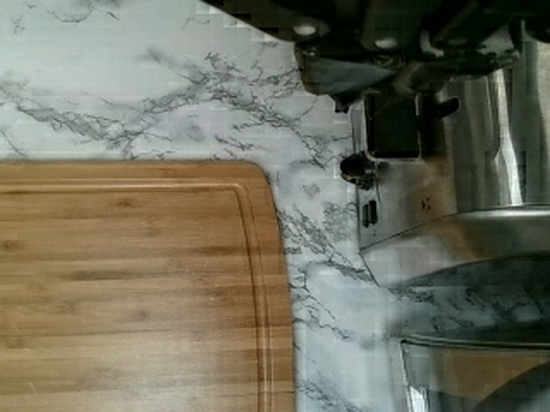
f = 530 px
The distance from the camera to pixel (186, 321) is three hundred seventy-three millimetres.
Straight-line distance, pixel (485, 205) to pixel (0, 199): three hundred nineteen millimetres.
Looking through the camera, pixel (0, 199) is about three hundred seventy-six millimetres away.
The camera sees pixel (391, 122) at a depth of two hundred eighty millimetres.
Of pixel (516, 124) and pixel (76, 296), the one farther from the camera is pixel (76, 296).
